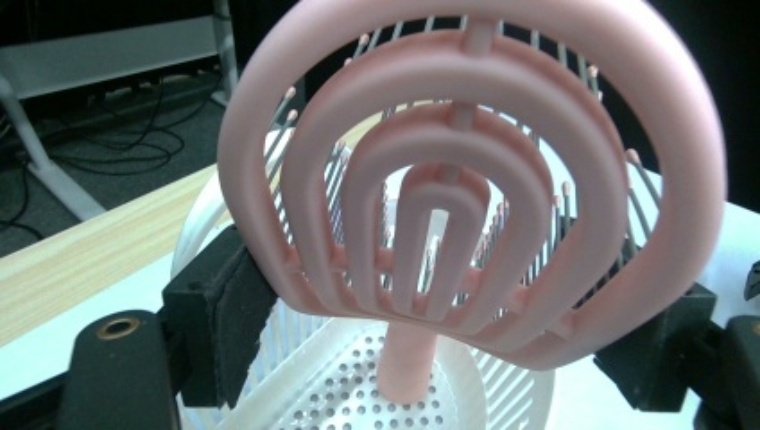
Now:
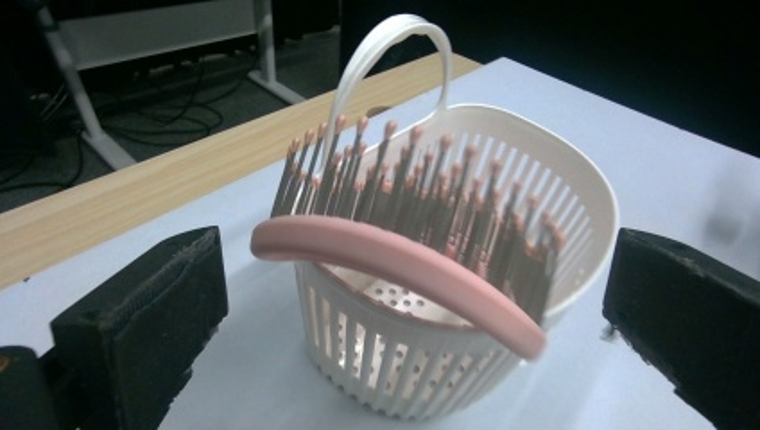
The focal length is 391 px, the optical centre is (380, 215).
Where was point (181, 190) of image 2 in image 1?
[81, 278]
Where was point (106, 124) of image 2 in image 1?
[55, 154]
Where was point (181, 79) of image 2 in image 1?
[140, 103]
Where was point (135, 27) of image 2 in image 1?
[84, 52]
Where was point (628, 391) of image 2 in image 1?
out of view
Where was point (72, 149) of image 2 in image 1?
[17, 182]
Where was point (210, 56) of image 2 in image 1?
[171, 77]
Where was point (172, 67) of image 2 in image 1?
[130, 89]
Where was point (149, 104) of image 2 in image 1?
[105, 131]
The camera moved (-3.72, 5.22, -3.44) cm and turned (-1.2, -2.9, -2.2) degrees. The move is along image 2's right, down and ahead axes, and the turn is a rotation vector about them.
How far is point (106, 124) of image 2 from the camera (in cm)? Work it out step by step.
Same point in image 1: (55, 154)
Lens distortion: small
Without the rotation = (55, 154) rotated by (1.2, 2.9, 2.2) degrees = (89, 137)
Shift in x = 89 - 106 = -17 px
Pixels from centre = 89 - 380 = -291 px
Depth = (focal length * move right - pixels from centre * move ahead) / shift = (391 * (-3.72) - (-291) * (-3.44)) / (-17) = (-1454.52 - 1001.04) / (-17) = -2455.56 / (-17) = 144.4 cm
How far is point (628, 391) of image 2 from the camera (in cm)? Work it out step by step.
Same point in image 1: out of view, so can't triangulate
Depth ≈ 22.4 cm
